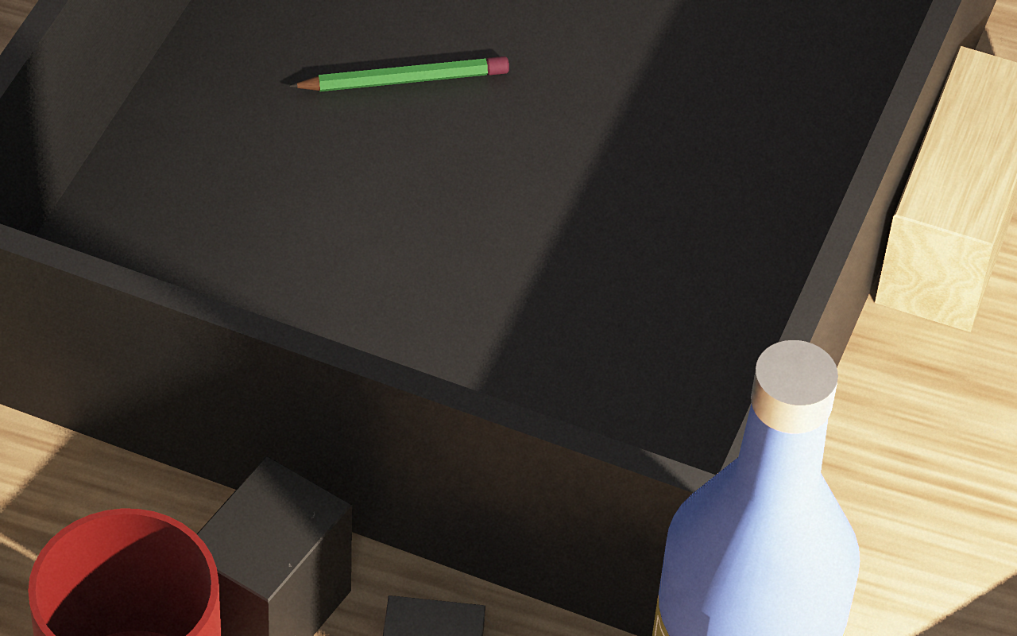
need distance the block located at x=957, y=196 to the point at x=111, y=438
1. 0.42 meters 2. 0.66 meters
1. 0.42 meters
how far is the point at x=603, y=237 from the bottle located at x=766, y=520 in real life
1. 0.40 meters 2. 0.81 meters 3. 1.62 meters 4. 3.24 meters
1. 0.40 meters
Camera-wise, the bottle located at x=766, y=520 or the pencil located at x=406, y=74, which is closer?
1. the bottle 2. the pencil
1. the bottle
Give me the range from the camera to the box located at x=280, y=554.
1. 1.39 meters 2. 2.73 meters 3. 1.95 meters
1. 1.39 meters
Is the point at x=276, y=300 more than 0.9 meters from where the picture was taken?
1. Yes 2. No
1. Yes
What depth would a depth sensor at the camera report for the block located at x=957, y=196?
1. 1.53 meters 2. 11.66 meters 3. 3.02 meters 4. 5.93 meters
1. 1.53 meters
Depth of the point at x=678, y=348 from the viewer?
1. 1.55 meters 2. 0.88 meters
1. 1.55 meters
